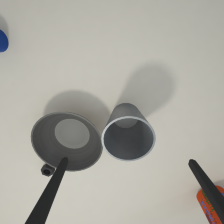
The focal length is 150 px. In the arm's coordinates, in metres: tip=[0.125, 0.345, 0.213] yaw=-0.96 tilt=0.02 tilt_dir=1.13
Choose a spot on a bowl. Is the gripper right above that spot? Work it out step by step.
Bowl: pixel (67, 140)
Going straight down, the gripper lands at: (121, 92)
Gap right in the image ~ -0.111 m
Gap up in the image ~ -0.106 m
Image right, in the arm's axes = (cos(yaw), sin(yaw)) = (cos(-0.96), sin(-0.96)) = (0.574, -0.819)
Image up, in the arm's axes = (-sin(yaw), cos(yaw)) = (0.819, 0.574)
Move = gap right * image right + gap up * image up = -0.111 * (0.574, -0.819) + (-0.106) * (0.819, 0.574) = (-0.151, 0.030) m
Target = tip + move = (0.125, 0.345) + (-0.151, 0.030) = (-0.026, 0.375) m
Distance to move = sqrt((-0.151)**2 + 0.030**2) = 0.154 m
Lined up (within 0.02 m)? 0.154 >= 0.02, so no
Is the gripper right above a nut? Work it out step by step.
Nut: pixel (47, 171)
Going straight down, the gripper lands at: (121, 92)
Gap right in the image ~ -0.169 m
Gap up in the image ~ -0.193 m
Image right, in the arm's axes = (cos(yaw), sin(yaw)) = (cos(-0.96), sin(-0.96)) = (0.574, -0.819)
Image up, in the arm's axes = (-sin(yaw), cos(yaw)) = (0.819, 0.574)
Move = gap right * image right + gap up * image up = -0.169 * (0.574, -0.819) + (-0.193) * (0.819, 0.574) = (-0.255, 0.028) m
Target = tip + move = (0.125, 0.345) + (-0.255, 0.028) = (-0.130, 0.373) m
Distance to move = sqrt((-0.255)**2 + 0.028**2) = 0.257 m
Lined up (within 0.02 m)? 0.257 >= 0.02, so no
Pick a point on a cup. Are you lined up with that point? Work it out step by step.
Cup: pixel (128, 134)
Going straight down, the gripper lands at: (121, 92)
Gap right in the image ~ 0.014 m
Gap up in the image ~ -0.074 m
Image right, in the arm's axes = (cos(yaw), sin(yaw)) = (cos(-0.96), sin(-0.96)) = (0.574, -0.819)
Image up, in the arm's axes = (-sin(yaw), cos(yaw)) = (0.819, 0.574)
Move = gap right * image right + gap up * image up = 0.014 * (0.574, -0.819) + (-0.074) * (0.819, 0.574) = (-0.053, -0.054) m
Target = tip + move = (0.125, 0.345) + (-0.053, -0.054) = (0.072, 0.291) m
Distance to move = sqrt((-0.053)**2 + (-0.054)**2) = 0.076 m
Lined up (within 0.02 m)? 0.076 >= 0.02, so no
